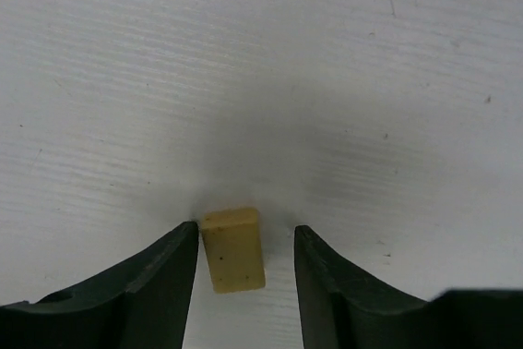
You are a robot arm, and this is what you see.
distance from camera to the small whitish eraser seen at (229,230)? Answer in inches.
=> 5.5
Judging by the image, how wide do you think the small whitish eraser seen at (229,230) is? Answer in inches.
=> 0.8
Estimate the physical length of the small whitish eraser seen at (229,230) from the picture. Answer in inches.
=> 1.4
